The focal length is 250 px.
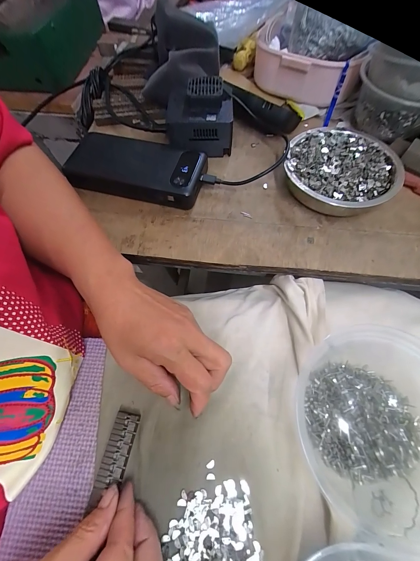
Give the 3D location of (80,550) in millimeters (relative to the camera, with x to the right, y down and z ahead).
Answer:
(-78, 162, 149)

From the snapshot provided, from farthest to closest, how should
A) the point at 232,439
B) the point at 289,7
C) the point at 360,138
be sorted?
the point at 289,7 → the point at 360,138 → the point at 232,439

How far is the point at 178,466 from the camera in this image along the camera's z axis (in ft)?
0.65

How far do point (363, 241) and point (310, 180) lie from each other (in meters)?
0.09

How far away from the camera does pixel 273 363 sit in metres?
0.23

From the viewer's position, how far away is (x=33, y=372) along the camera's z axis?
185 millimetres

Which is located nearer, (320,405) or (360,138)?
(320,405)

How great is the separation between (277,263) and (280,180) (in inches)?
4.48

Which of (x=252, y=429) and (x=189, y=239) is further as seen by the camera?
(x=189, y=239)

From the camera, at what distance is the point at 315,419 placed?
213 millimetres

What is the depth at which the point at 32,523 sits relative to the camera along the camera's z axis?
0.19 metres

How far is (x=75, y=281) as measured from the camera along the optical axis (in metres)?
0.21

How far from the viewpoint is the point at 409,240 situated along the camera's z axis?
0.839 ft

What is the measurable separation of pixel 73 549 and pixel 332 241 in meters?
0.31

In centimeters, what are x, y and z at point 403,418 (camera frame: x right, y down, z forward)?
(16.3, 11.6, 20.8)

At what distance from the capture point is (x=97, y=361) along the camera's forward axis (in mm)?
239

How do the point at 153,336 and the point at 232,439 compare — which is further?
the point at 232,439

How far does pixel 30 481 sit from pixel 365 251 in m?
0.36

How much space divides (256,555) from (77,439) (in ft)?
0.53

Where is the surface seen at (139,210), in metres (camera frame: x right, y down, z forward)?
(-0.080, -0.080, 0.282)

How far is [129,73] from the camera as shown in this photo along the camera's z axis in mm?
382

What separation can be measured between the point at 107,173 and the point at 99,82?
20.6 cm

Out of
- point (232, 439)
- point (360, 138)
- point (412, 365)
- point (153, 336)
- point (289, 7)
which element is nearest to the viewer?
point (153, 336)
